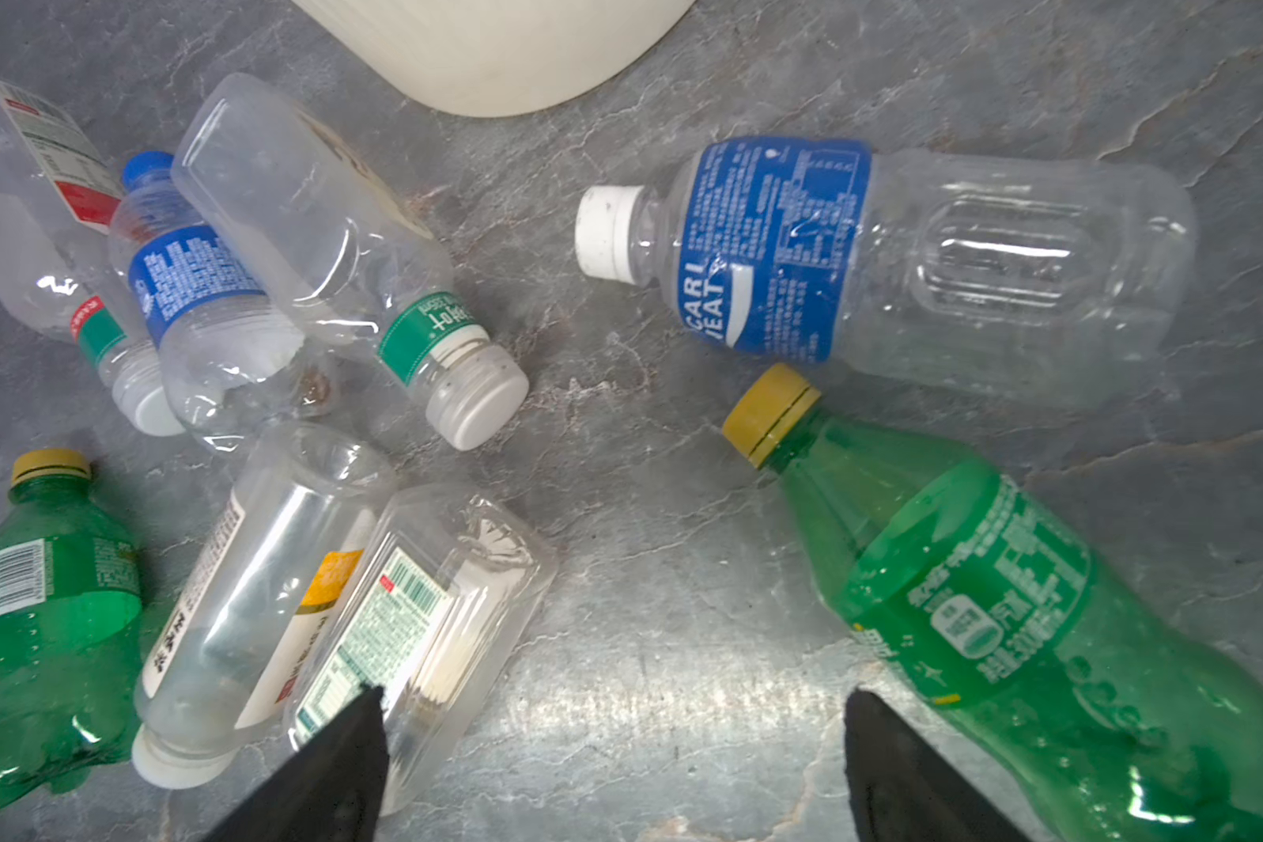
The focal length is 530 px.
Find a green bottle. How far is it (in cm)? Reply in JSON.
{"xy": [1039, 616], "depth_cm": 12.6}
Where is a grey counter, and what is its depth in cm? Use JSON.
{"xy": [634, 699], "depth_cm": 21.4}
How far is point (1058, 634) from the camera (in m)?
0.125
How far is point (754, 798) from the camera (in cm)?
19.8
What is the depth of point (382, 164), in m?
0.266
